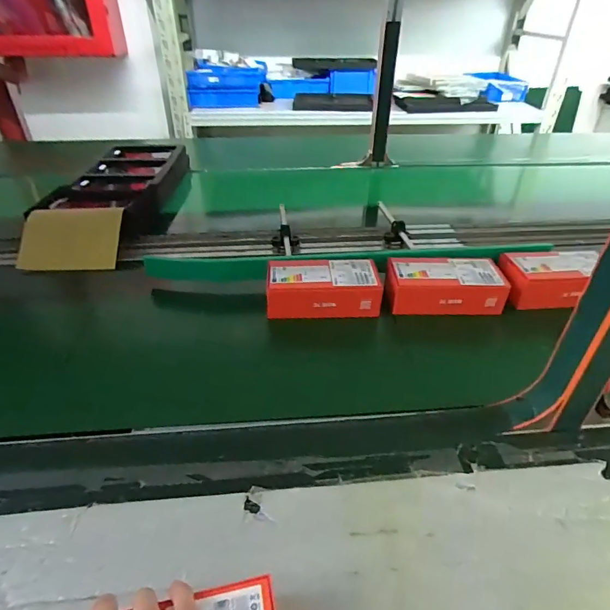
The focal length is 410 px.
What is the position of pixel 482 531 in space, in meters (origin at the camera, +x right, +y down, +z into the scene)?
(0.169, 0.216, 0.395)

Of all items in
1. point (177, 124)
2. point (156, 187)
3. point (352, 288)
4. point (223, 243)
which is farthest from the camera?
point (177, 124)

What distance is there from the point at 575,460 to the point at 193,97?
6.429 ft

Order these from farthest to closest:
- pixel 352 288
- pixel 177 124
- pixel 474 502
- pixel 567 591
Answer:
1. pixel 177 124
2. pixel 352 288
3. pixel 474 502
4. pixel 567 591

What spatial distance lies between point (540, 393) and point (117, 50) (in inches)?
76.24

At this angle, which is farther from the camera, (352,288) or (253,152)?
(253,152)

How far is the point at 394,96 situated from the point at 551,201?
106.7 cm

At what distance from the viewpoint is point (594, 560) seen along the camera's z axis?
37.7 centimetres

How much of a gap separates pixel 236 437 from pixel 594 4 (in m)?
2.530

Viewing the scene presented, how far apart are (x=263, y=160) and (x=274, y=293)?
1.674m

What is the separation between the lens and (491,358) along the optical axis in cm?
68.9

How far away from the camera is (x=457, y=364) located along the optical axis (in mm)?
698

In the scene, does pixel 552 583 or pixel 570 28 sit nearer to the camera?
pixel 552 583

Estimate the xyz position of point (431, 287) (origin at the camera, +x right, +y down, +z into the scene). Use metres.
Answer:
(0.201, -0.028, 0.657)

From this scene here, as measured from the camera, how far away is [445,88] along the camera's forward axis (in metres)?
1.997

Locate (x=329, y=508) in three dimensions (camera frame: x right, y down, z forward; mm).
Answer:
(25, 203, 414)

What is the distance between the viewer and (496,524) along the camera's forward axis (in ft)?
1.309

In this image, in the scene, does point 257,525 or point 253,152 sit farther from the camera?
point 253,152

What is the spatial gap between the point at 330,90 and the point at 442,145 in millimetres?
761

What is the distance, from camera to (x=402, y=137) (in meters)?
2.364

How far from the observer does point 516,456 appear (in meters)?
0.460

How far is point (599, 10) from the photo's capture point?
1.924 m

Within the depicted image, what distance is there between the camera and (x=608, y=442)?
483mm
